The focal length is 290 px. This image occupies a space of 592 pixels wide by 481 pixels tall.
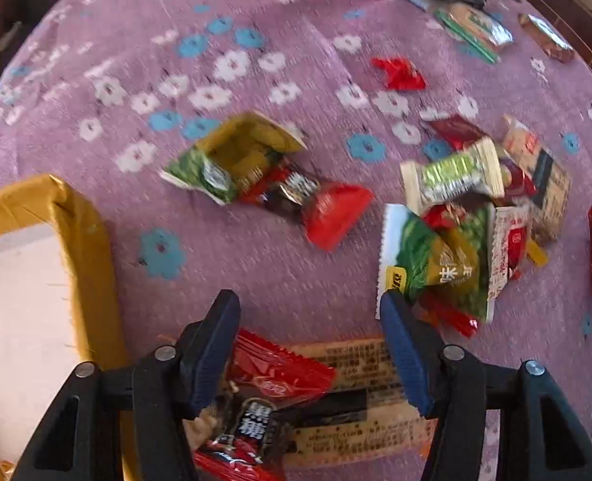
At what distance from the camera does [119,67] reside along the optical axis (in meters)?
0.154

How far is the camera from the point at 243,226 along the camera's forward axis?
0.145m

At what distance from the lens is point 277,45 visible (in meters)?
0.181

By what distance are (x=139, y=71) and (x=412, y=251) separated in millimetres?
207

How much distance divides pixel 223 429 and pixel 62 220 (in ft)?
0.344

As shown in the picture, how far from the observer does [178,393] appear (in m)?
0.067

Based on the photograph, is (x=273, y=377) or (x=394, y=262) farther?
(x=394, y=262)

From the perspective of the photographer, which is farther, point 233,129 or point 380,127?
point 380,127

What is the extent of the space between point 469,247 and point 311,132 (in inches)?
4.20

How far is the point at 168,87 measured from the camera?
0.168 metres

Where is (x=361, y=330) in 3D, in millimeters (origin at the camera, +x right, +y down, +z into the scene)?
(31, 43, 132)

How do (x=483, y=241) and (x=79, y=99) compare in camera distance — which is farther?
(x=79, y=99)

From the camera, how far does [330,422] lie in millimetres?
99

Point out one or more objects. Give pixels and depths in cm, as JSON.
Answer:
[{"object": "long cracker pack", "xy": [367, 403], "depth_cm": 10.3}, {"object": "red-and-black candy pack", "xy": [257, 427], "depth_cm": 8.6}]

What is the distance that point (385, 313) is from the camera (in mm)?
109

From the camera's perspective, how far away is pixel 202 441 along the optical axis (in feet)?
0.270

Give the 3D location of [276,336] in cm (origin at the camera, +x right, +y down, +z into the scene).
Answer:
(-0.9, 4.4, 13.0)

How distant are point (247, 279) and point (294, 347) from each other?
0.126 feet
